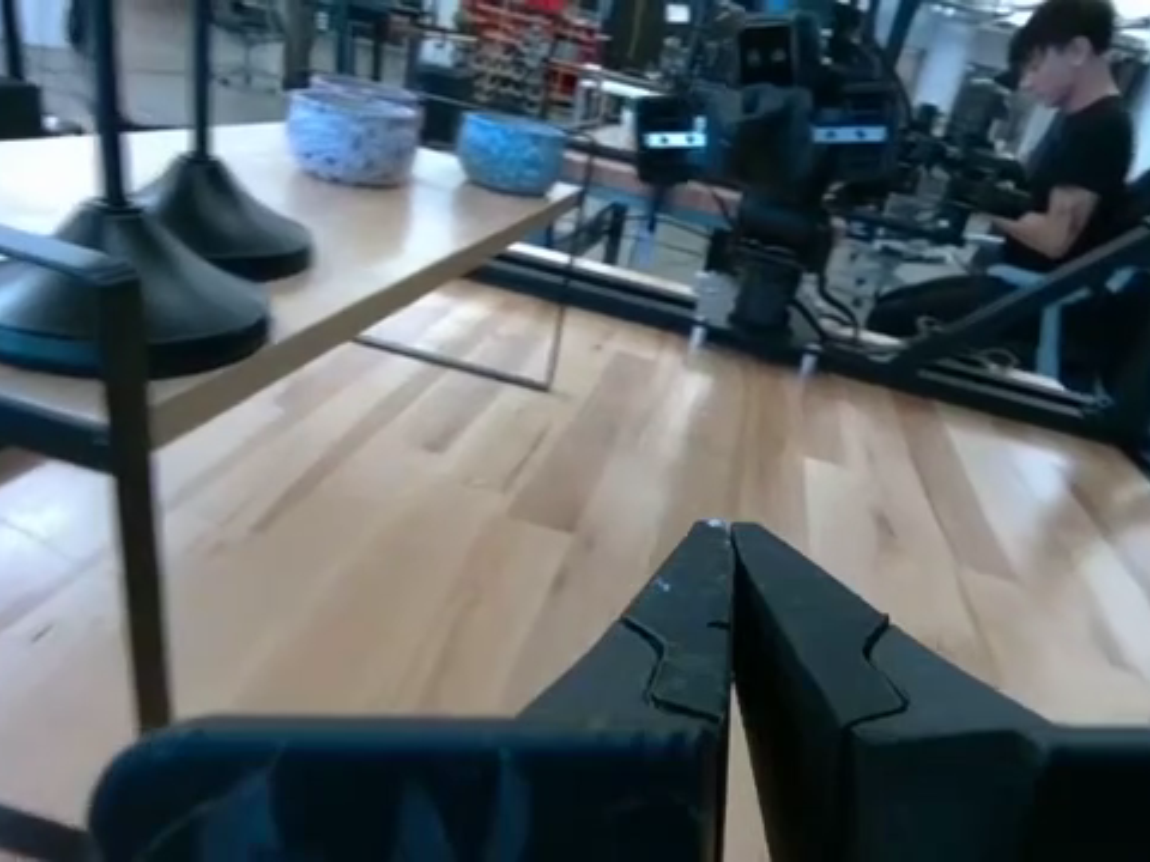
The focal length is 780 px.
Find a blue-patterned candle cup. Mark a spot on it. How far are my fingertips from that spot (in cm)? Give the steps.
Where the fingertips would meet: pixel (726, 574), depth: about 11.0 cm
Blue-patterned candle cup: pixel (509, 144), depth: about 43.4 cm
Forward = object depth - fingertip depth = 43.4 - 11.0 = 32.4 cm
Right of the fingertips: about -9.1 cm
Down from the fingertips: about -18.4 cm
Distance = sqrt(forward^2 + right^2 + down^2) = sqrt(32.4^2 + (-9.1)^2 + (-18.4)^2) = 38.4 cm
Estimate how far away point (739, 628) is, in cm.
8.8
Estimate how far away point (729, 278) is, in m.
0.779
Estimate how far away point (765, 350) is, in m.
0.756
